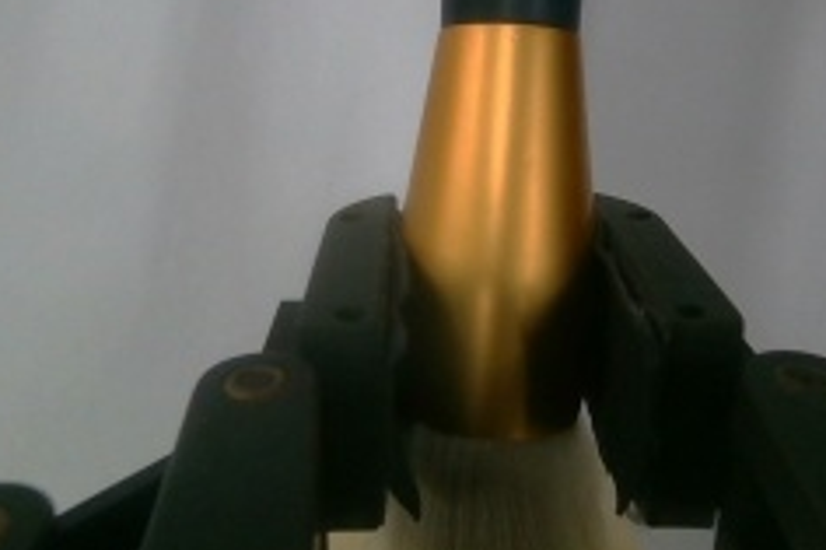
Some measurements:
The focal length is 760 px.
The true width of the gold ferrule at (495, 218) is 0.7 inches.
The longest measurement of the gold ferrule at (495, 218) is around 1.6 inches.
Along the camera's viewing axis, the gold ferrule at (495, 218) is 2.9 inches out.
